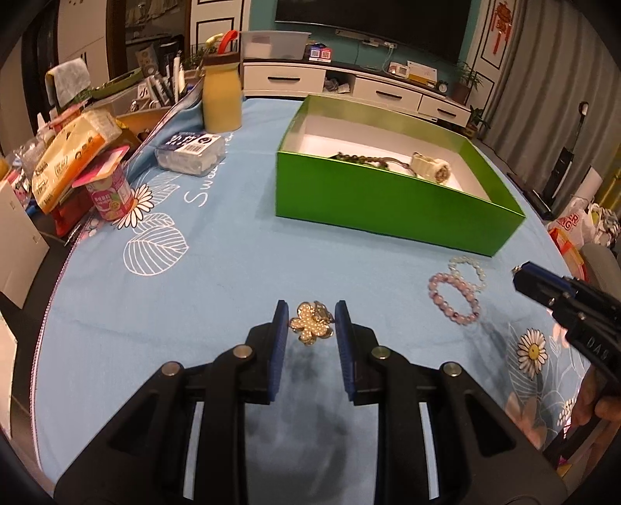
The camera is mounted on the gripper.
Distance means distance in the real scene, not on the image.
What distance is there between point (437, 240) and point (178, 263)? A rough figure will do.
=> Around 10 in.
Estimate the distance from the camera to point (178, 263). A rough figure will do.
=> It's about 7 in away.
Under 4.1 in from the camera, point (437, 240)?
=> No
